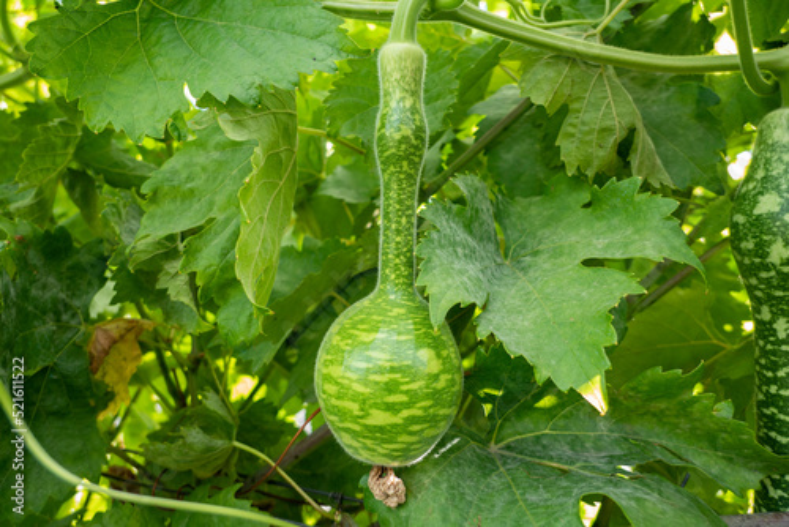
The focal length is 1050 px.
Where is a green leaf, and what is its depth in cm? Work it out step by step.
Position in the image: (546, 269)
Edge pixels: (417, 281), (691, 253)
Span in the image = √((691 − 417)² + (281 − 253)²) = 275 px
Real span ≈ 21.3 cm
Depth = focal length × real span / span in the image = 1050 × 21.3 / 275 = 81.3 cm
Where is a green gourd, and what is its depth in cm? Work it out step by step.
Position in the image: (392, 324)
Edge pixels: (385, 463), (404, 43)
Span in the image = √((404 − 385)² + (463 − 43)²) = 420 px
Real span ≈ 29.9 cm
Depth = focal length × real span / span in the image = 1050 × 29.9 / 420 = 74.8 cm
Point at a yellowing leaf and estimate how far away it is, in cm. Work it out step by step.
Position in the image: (117, 355)
Edge pixels: (108, 414), (122, 319)
Span in the image = √((122 − 108)² + (414 − 319)²) = 96 px
Real span ≈ 9.5 cm
Depth = focal length × real span / span in the image = 1050 × 9.5 / 96 = 103.9 cm
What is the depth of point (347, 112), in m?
1.001
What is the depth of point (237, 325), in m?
0.877
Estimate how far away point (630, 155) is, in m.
0.983
